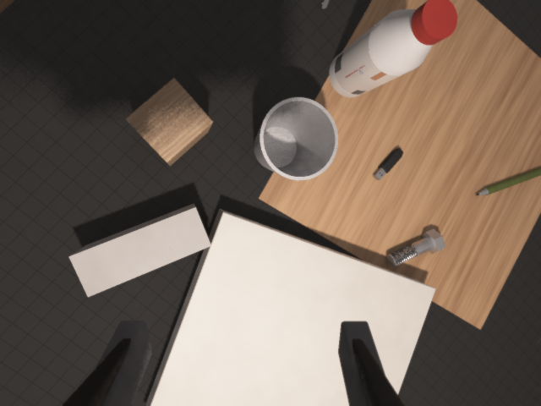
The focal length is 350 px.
Question: what is distance of the cup located at 297,139 to the camera
Measure in millimeters.
Answer: In this image, the depth of the cup located at 297,139 is roughly 378 mm.

Question: farther from camera: the box located at 281,321 or the bottle located at 391,47?
Answer: Between the box located at 281,321 and the bottle located at 391,47, the object deeper in the scene is the box.

Question: Need the closer of the spot at pixel 12,150 and the bolt located at 418,248 to the camera.
Answer: Of the bolt located at 418,248 and the spot at pixel 12,150, the one nearer the lens is the spot at pixel 12,150.

Question: From this vantage point, how far off is the block located at 139,249, in millimeters?
Answer: The block located at 139,249 appears at a camera distance of 306 mm.

Question: Tell me the distance from the camera to the plug located at 388,163. Measure in millimeters.
Answer: The plug located at 388,163 lies at roughly 404 mm from the camera.

Question: How far away does the spot at pixel 425,106 sit from the point where this was shot, in millimeters?
Answer: In camera coordinates, the spot at pixel 425,106 has a depth of 423 mm.

